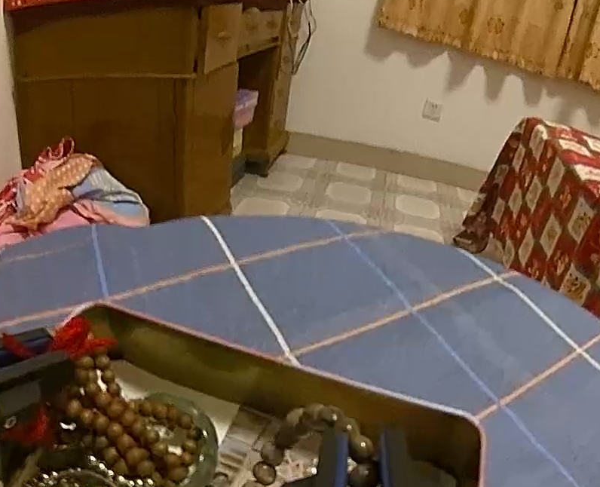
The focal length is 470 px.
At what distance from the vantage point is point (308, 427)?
132 mm

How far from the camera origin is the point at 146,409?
18.6cm

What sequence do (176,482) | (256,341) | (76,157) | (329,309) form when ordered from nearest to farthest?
(176,482) < (256,341) < (329,309) < (76,157)

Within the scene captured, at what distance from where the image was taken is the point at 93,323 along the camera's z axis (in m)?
0.21

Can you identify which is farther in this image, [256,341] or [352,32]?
[352,32]

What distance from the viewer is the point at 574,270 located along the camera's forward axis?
712 mm

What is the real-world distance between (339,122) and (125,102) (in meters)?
1.32

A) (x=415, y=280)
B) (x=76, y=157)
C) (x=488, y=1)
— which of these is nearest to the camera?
(x=415, y=280)

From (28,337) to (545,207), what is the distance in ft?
3.31

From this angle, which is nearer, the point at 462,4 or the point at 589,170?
the point at 589,170

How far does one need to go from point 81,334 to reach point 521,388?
24.1 cm

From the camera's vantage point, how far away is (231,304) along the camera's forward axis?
11.47 inches

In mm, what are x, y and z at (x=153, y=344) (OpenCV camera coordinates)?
(-74, 48, 219)

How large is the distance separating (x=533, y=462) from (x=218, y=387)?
17.2cm

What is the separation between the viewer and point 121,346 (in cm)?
22.9

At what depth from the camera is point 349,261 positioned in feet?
1.11

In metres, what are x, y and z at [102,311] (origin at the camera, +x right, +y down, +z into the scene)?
(-0.100, 0.031, 0.217)

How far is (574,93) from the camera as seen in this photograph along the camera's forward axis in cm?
184.8

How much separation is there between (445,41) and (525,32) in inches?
14.08

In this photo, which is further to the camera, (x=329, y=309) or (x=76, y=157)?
(x=76, y=157)

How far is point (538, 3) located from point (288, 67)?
1.14 metres

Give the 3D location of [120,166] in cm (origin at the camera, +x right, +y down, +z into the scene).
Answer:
(-48.0, -21.8, 117.0)

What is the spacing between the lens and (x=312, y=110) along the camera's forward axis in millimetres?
2212
